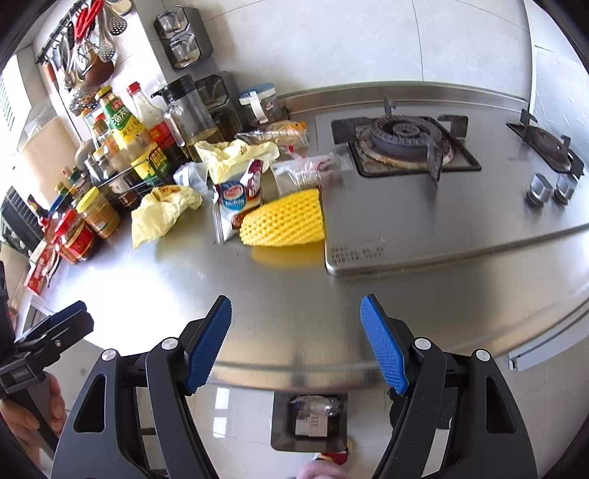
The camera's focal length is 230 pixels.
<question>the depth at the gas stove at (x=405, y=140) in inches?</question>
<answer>10.5 inches</answer>
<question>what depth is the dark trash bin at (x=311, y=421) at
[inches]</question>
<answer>21.9 inches</answer>
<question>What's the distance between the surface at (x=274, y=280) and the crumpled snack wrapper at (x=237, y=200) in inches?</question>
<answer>3.7 inches</answer>
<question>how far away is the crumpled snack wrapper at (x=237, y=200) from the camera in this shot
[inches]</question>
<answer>9.4 inches</answer>
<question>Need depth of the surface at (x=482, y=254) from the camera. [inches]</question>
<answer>6.7 inches</answer>
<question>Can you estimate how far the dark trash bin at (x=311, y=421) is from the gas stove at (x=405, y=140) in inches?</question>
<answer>30.7 inches</answer>
